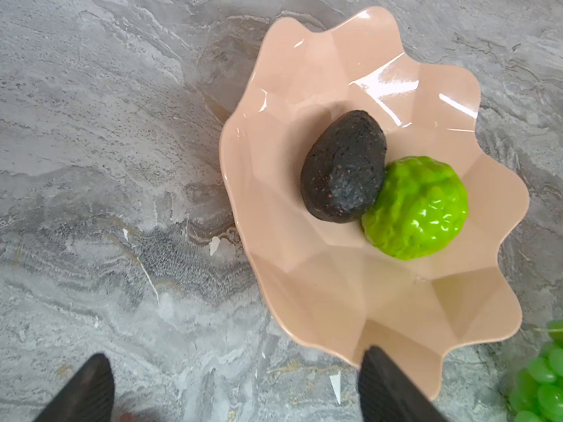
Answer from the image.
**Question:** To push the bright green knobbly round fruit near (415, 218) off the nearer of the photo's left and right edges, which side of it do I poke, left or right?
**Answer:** left

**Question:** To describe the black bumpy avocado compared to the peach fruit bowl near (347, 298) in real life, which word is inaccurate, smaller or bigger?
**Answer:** bigger

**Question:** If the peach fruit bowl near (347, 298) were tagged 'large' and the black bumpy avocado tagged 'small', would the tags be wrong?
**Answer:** no

